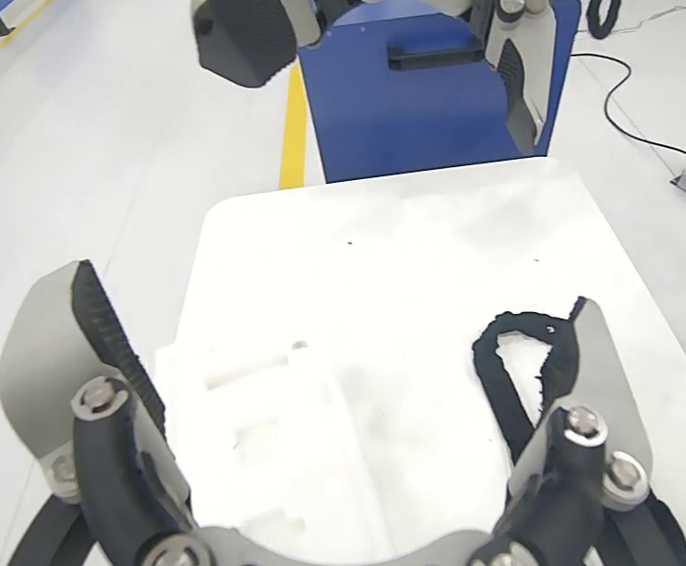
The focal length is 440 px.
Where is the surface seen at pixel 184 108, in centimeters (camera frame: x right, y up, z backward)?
(-79.4, 87.2, -218.4)

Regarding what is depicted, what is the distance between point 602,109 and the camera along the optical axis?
1761 millimetres

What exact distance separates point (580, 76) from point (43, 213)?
241.3 centimetres

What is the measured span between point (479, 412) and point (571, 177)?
1.358 feet

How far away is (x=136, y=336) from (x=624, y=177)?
67.22 inches

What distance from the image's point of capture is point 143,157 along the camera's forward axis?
1.966 meters

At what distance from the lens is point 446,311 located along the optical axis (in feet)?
1.803

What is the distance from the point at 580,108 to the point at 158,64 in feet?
7.510

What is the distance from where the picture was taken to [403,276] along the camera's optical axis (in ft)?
1.944

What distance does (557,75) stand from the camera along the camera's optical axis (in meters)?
0.668

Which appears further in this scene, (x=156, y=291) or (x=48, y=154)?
(x=48, y=154)

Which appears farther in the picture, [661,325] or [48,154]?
[48,154]

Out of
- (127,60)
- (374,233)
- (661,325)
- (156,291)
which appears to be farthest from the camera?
(127,60)

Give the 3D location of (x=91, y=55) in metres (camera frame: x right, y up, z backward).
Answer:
(-1.649, 1.490, -2.816)

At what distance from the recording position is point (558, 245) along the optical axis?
0.590 metres

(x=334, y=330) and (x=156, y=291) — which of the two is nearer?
(x=334, y=330)

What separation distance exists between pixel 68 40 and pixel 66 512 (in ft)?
13.078

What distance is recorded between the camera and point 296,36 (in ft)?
0.667

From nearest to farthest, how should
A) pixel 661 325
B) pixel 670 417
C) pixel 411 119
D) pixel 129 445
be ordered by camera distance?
pixel 129 445
pixel 670 417
pixel 661 325
pixel 411 119

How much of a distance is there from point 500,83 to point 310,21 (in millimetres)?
574

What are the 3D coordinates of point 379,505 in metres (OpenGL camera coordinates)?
(0.034, -0.212, -0.421)

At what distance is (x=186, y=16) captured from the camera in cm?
300.4

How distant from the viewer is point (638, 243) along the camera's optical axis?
132.3 centimetres
